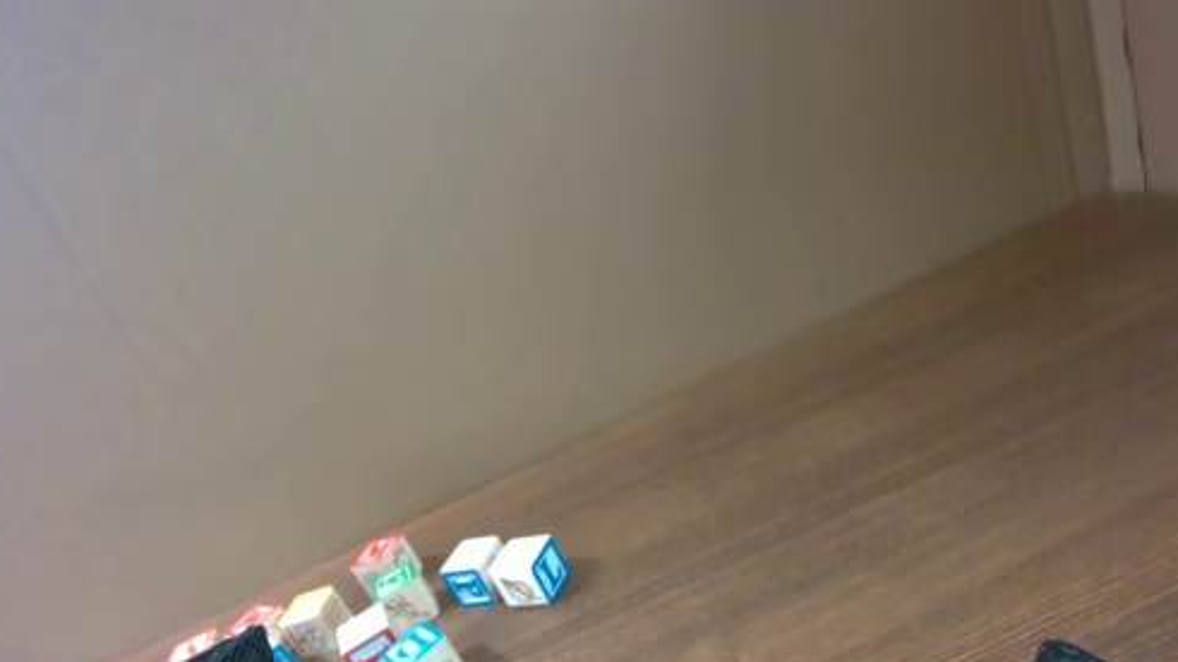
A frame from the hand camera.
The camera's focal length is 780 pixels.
Operator: Can I get the width of the pale wooden cube near x=531, y=572? Use cm. A rough figure will do.
Robot: about 4 cm
Operator: Let me know the depth of the pale wooden cube near x=531, y=572. Use cm. A rough figure will do.
Robot: about 45 cm
